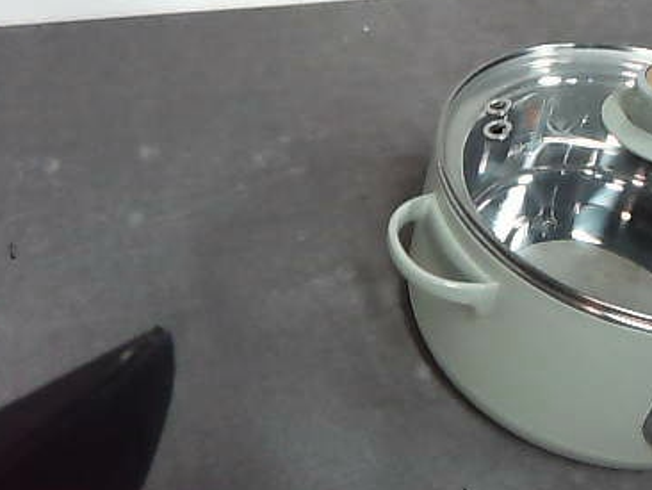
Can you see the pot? yes
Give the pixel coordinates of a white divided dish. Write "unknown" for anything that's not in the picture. unknown
